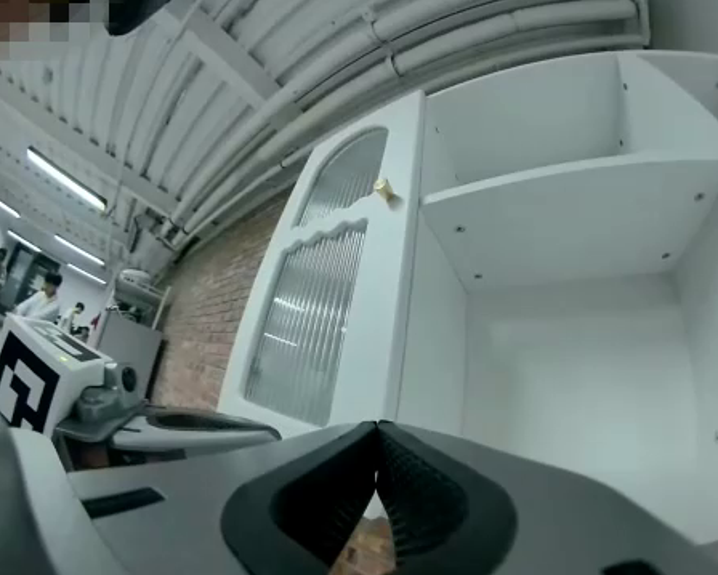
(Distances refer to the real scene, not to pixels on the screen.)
Pixel <297, 348> to pixel <406, 273>, how far? -> Estimated: 16.8 cm.
Please tell me the depth of pixel <298, 365> as seen from the camera. -> I'd say 28.7 cm.
Locate the small gold knob and estimate the distance from the camera (centimeters). It may not be in the frame, in which case answer "skip". -> <383, 189>, 28.2 cm
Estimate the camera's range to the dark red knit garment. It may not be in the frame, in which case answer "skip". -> skip
